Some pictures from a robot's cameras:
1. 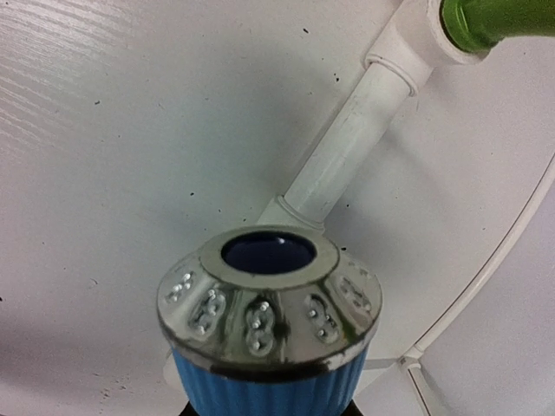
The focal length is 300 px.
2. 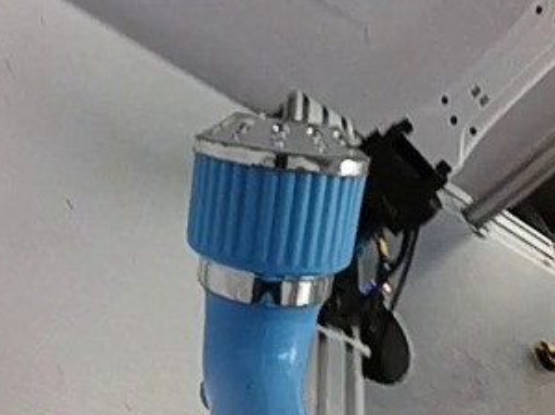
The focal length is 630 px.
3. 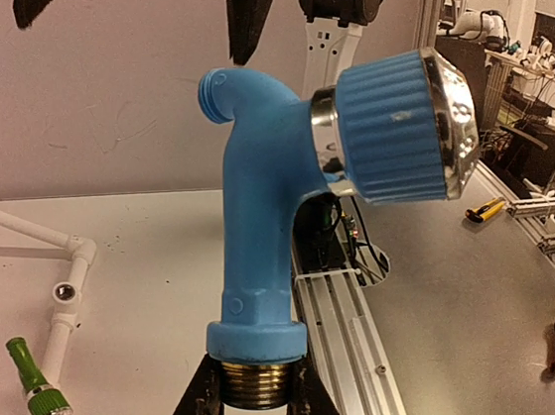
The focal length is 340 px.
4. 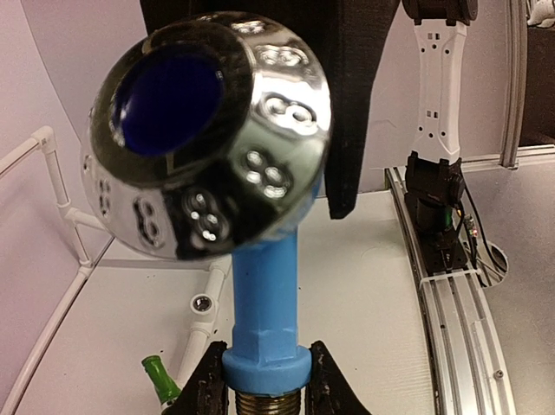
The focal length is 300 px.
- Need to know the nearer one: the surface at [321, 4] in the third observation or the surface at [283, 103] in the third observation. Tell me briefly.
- That would be the surface at [283, 103] in the third observation.
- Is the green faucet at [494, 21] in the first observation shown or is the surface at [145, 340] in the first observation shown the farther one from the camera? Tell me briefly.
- The surface at [145, 340] in the first observation shown is further away.
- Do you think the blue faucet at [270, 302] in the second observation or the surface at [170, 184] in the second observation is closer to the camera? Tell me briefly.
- The blue faucet at [270, 302] in the second observation is closest.
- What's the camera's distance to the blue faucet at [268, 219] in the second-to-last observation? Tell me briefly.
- About 8.6 cm.
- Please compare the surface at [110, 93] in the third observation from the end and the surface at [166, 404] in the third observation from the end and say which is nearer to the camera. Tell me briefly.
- The surface at [166, 404] in the third observation from the end.
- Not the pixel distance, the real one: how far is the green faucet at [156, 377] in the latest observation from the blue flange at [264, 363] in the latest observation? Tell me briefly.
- That's roughly 24.1 cm.
